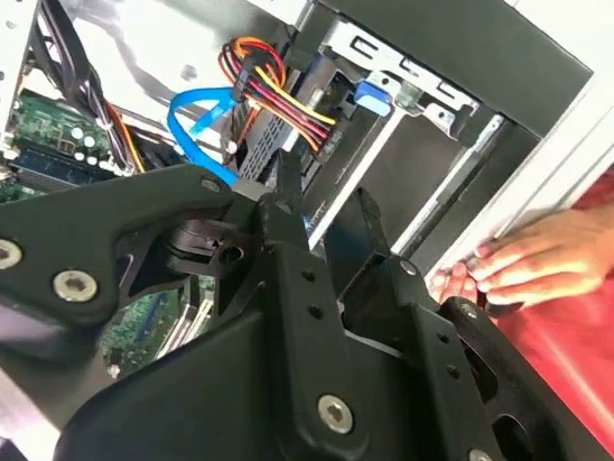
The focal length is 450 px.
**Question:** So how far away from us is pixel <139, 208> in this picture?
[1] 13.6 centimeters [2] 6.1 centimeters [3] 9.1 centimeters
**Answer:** [3] 9.1 centimeters

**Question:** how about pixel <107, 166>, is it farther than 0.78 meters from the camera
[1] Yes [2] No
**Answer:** [2] No

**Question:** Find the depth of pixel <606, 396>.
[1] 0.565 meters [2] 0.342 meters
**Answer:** [1] 0.565 meters

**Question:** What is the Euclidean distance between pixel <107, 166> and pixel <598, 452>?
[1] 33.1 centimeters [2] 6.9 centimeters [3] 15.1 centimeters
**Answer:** [1] 33.1 centimeters

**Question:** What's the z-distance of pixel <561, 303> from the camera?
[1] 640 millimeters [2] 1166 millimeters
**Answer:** [1] 640 millimeters

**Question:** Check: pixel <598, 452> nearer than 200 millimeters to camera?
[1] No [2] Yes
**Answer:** [2] Yes

